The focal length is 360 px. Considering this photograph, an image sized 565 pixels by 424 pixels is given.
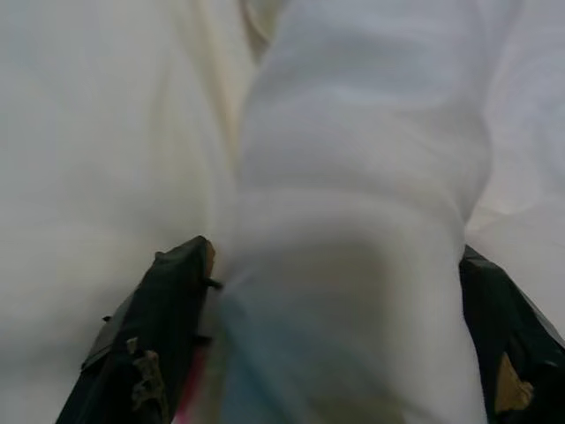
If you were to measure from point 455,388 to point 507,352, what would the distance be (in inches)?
0.49

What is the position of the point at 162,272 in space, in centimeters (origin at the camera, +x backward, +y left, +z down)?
(-8.3, 2.8, 1.5)

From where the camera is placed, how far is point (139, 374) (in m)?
0.069

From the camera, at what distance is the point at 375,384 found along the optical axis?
7.1cm

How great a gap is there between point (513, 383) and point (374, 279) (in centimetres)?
3.2

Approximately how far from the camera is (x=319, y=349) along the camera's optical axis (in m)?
0.074

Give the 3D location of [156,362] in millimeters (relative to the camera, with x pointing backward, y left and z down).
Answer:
(-71, 25, 31)

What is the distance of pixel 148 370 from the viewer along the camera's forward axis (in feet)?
0.229

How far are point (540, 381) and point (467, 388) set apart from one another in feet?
0.043

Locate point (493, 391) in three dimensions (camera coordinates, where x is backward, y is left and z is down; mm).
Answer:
(-72, -42, 37)

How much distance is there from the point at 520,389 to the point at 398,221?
0.039 m

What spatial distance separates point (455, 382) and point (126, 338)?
66mm

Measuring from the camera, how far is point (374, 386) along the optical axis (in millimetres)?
71

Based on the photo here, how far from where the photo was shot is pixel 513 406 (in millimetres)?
69

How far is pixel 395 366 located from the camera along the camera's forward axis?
2.79 inches

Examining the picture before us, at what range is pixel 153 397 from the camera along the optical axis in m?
0.072

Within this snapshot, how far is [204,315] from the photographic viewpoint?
0.213 feet
